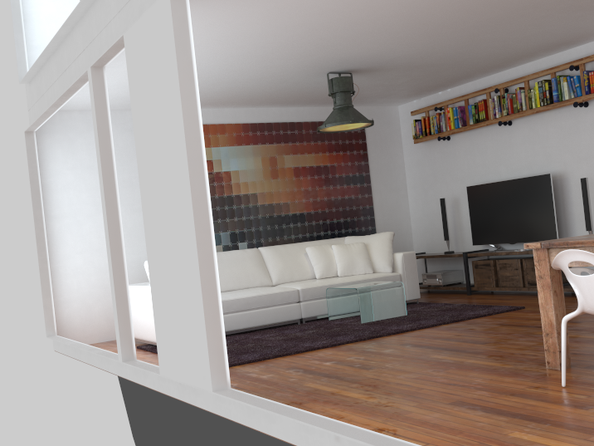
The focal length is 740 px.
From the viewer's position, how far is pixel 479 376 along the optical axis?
169 inches

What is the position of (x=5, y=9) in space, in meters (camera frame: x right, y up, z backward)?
(-3.47, 2.54, -8.66)

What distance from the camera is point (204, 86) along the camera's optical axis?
741 centimetres

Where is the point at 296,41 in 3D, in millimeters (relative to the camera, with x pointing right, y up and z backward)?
(-5, 1492, -6105)

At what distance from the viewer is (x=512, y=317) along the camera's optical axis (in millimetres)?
6519

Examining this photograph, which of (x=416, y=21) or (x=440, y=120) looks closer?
(x=416, y=21)

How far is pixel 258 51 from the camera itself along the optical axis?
20.6 feet

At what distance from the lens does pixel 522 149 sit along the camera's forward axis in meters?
8.31

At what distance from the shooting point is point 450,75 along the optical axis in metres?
8.37

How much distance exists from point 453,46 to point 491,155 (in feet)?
7.04

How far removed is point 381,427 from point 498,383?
38.3 inches

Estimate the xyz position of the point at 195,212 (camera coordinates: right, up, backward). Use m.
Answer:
(-0.53, 0.06, -3.79)

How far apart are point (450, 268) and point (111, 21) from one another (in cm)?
587

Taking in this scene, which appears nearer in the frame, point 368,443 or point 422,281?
point 368,443

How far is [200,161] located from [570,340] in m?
2.94

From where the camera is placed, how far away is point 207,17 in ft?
16.9

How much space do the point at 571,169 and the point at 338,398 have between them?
15.7ft

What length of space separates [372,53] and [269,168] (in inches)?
100

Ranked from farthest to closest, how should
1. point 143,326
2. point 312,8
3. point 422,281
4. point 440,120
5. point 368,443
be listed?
1. point 422,281
2. point 440,120
3. point 143,326
4. point 312,8
5. point 368,443

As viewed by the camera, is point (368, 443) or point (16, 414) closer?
point (368, 443)

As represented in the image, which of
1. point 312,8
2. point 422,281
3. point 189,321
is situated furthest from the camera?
point 422,281

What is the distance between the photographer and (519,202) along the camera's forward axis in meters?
8.16

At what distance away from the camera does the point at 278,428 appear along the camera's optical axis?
11.1 feet
